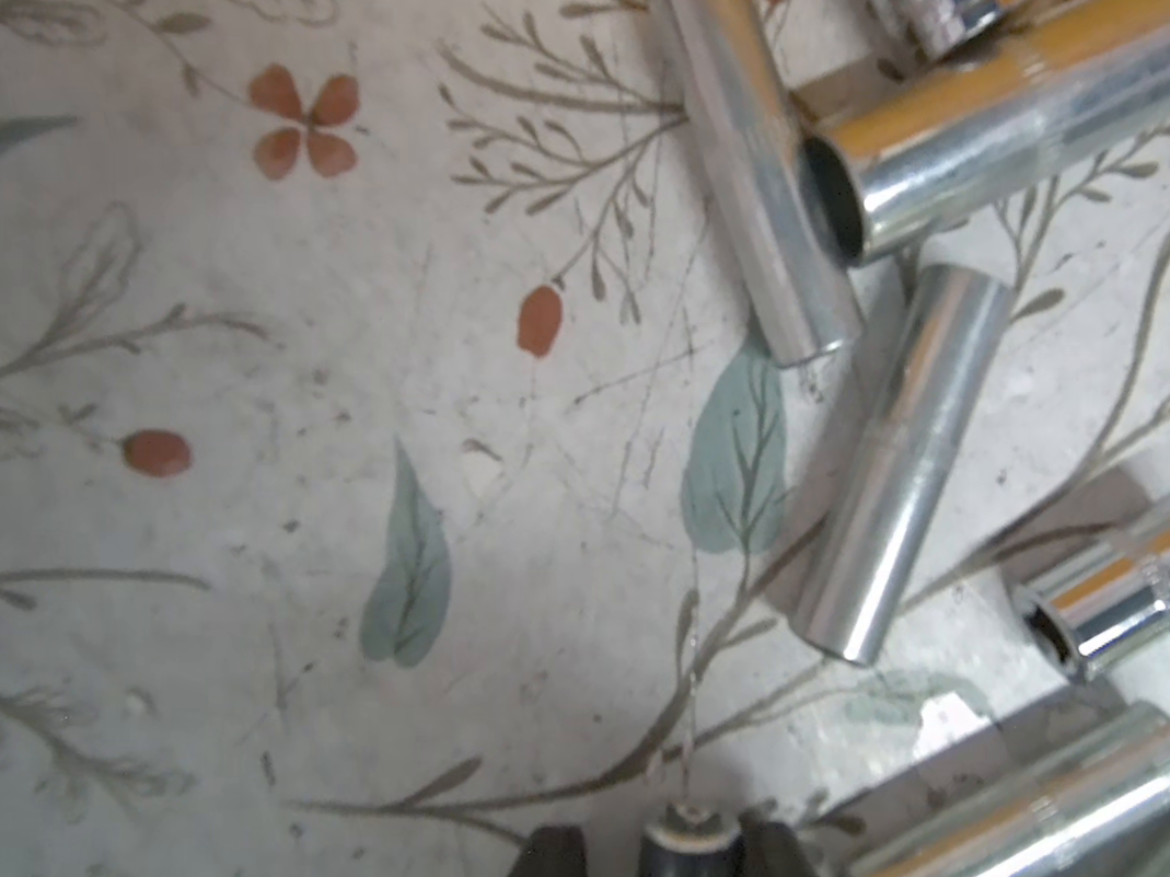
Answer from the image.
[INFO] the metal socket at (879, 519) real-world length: 5.0 cm
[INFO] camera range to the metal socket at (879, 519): 9.6 cm
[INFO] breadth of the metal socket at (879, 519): 1.2 cm
